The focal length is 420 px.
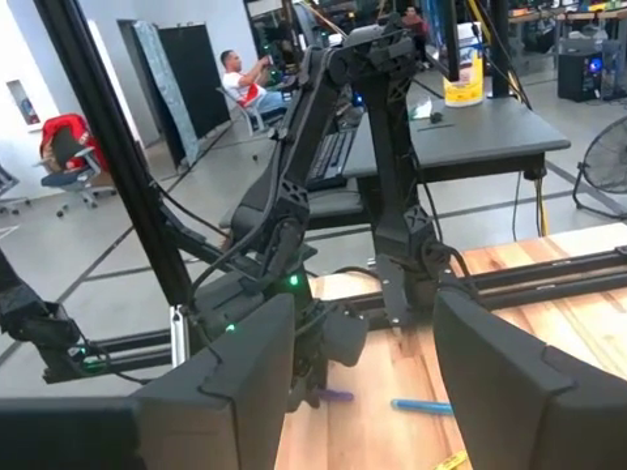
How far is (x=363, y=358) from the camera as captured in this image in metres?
0.608

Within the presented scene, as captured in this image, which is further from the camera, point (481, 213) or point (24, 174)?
point (24, 174)

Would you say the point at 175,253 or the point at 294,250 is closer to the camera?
the point at 294,250

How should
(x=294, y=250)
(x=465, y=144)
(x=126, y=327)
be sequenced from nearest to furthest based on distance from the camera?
(x=294, y=250) < (x=465, y=144) < (x=126, y=327)

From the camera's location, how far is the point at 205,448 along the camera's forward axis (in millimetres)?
46

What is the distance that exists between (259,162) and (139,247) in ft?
5.548

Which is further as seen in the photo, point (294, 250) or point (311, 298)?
point (311, 298)

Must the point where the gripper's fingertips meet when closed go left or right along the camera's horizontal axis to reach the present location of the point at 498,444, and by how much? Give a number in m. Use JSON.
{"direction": "right", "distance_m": 0.019}

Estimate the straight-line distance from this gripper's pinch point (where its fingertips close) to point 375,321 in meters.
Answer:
0.565

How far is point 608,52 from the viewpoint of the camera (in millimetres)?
4193

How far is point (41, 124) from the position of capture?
4809 mm

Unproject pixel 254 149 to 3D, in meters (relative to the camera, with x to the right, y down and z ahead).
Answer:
(-0.697, -1.013, 5.060)

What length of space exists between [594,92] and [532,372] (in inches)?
212.54

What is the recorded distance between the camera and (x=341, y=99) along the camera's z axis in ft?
1.506

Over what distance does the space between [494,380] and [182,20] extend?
6408mm

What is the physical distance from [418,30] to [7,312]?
68.9 centimetres

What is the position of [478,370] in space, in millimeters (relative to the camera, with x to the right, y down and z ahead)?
(32, 26, 80)

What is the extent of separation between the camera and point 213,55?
580.7 centimetres

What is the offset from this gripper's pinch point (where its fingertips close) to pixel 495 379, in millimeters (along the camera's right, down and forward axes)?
(19, 7, -34)

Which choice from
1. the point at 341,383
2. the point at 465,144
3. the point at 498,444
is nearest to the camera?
the point at 498,444

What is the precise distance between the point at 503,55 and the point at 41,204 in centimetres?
569.4

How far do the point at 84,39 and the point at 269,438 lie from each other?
0.548 meters

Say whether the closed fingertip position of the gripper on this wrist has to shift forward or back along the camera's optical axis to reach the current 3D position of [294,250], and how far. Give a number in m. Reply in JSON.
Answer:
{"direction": "forward", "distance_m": 0.331}

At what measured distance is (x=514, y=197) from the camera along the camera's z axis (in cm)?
279.8

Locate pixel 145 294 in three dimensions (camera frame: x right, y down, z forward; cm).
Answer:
(-103.8, 37.0, 265.5)

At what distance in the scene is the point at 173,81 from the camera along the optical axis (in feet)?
17.452

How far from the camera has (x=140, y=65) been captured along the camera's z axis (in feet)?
17.047
